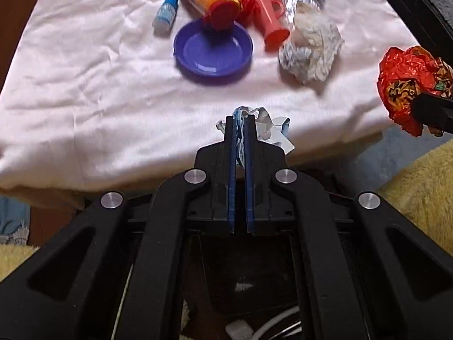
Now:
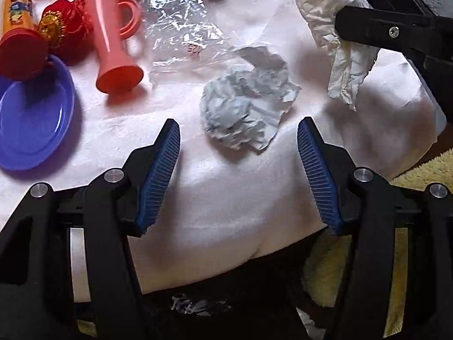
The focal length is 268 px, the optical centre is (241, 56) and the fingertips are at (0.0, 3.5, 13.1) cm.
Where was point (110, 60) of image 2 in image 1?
[273, 27]
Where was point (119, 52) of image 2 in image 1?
[278, 24]
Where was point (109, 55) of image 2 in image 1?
[271, 25]
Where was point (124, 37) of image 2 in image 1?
[277, 17]
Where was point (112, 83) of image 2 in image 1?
[272, 40]
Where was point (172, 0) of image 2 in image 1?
[300, 2]
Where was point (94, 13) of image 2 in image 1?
[259, 2]
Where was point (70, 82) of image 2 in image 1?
[247, 35]
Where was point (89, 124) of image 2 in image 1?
[256, 59]
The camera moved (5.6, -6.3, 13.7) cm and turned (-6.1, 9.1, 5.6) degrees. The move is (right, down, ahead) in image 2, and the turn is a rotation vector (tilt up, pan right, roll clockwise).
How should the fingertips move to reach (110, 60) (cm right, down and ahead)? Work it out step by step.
Same point in image 1: (273, 27)
Lens distortion: too large to triangulate
Depth ~ 13.0 cm
Right of the camera ~ -6.9 cm
Down from the camera ~ 0.2 cm
From the fingertips = (right, down, depth) - fingertips = (-6.9, 0.2, 13.0) - (0.0, 3.5, 13.1) = (-6.9, -3.3, -0.1) cm
Is that point where the fingertips would close? no
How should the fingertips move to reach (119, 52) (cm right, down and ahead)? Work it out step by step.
Same point in image 1: (278, 24)
Lens distortion: too large to triangulate
Depth ~ 13.5 cm
Right of the camera ~ -6.6 cm
Down from the camera ~ -0.2 cm
From the fingertips = (right, down, depth) - fingertips = (-6.6, -0.2, 13.5) - (0.0, 3.5, 13.1) = (-6.6, -3.7, 0.4) cm
Is that point where the fingertips would close? no
